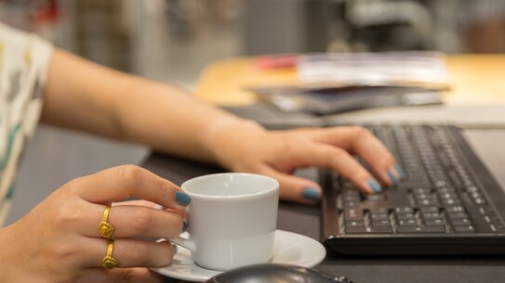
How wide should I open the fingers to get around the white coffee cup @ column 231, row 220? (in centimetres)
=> About 6.8 centimetres
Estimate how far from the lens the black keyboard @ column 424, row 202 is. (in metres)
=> About 0.905 metres
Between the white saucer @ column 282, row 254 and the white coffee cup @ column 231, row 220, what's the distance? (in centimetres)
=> About 5.8 centimetres
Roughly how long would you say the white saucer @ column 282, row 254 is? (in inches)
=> About 4.4 inches
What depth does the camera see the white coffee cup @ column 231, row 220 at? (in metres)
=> About 0.760 metres
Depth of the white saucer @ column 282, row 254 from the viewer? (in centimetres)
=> About 80.3 centimetres
